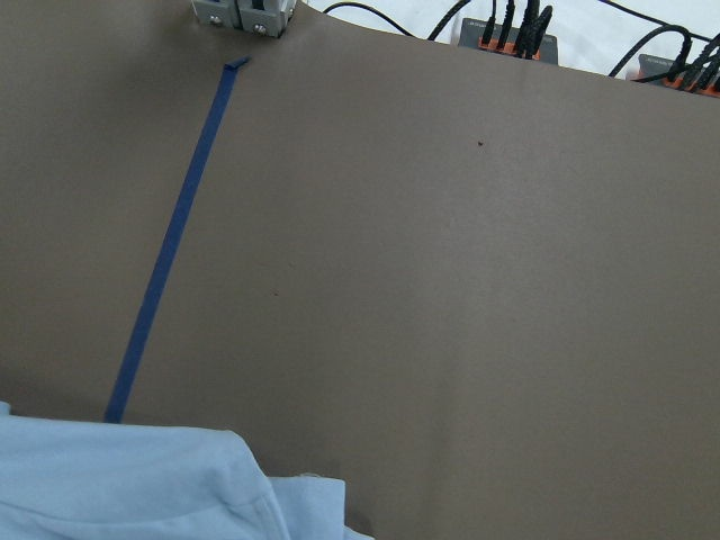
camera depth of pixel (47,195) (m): 0.342
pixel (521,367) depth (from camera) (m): 0.323
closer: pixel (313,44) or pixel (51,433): pixel (51,433)
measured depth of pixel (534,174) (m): 0.363
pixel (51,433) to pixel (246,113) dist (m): 0.236
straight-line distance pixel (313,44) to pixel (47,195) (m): 0.212
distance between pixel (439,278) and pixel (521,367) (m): 0.075
